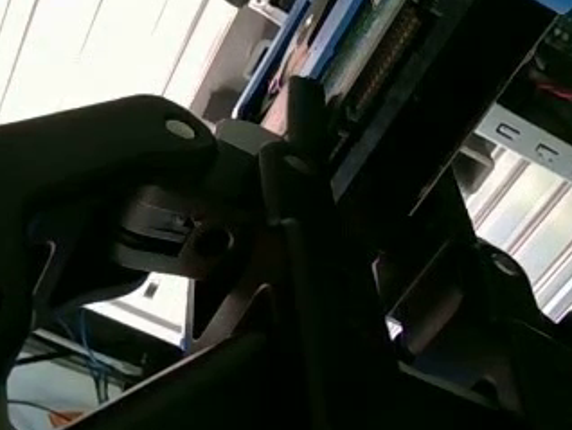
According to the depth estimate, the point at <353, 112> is 5.2 inches from the camera.
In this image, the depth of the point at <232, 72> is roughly 19.6 inches.
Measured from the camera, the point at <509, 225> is 21.8 inches away.
